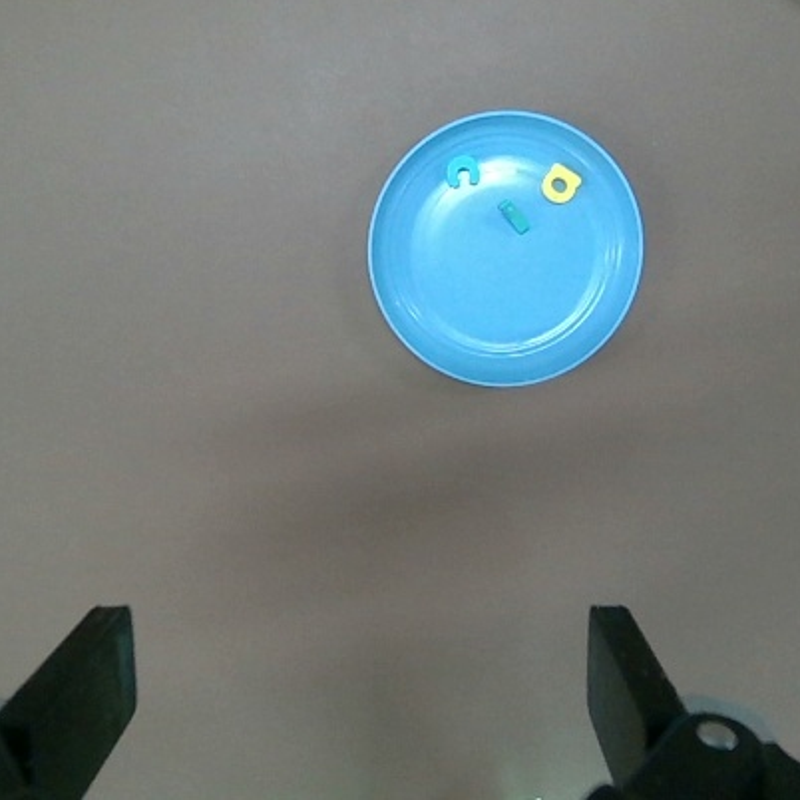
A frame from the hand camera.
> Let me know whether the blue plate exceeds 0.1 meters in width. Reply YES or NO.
YES
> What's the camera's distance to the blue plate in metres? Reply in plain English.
The camera is 0.570 meters from the blue plate.
